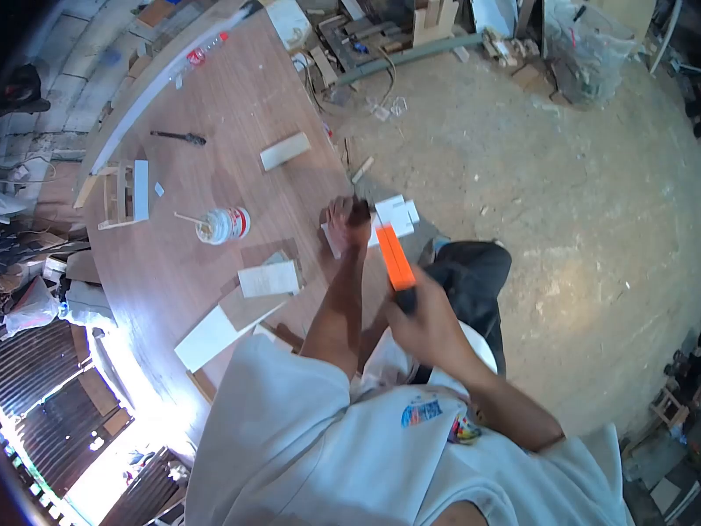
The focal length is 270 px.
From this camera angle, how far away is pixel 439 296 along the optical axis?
0.842 ft

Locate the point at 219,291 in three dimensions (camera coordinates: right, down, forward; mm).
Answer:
(-378, 79, 712)

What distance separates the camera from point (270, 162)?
0.586m

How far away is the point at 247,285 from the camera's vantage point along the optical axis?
24.11 inches

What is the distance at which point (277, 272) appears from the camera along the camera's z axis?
1.941 ft

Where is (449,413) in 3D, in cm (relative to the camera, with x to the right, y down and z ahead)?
(10.4, 16.1, 24.2)

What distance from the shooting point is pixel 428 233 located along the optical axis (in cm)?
131.5

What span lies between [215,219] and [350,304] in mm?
351

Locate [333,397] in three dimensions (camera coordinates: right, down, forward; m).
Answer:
(-0.018, 0.125, 0.229)

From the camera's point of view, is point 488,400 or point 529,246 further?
point 529,246

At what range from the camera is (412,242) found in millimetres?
1314

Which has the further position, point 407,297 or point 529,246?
point 529,246

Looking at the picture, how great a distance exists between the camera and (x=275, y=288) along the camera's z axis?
59.8cm

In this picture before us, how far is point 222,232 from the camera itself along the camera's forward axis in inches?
21.27

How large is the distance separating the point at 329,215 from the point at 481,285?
0.344 m

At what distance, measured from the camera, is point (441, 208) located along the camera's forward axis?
1.294 metres

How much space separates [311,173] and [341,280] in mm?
283

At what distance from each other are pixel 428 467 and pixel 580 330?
5.845ft

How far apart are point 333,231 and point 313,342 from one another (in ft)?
0.958

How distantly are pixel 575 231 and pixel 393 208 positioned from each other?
51.88 inches
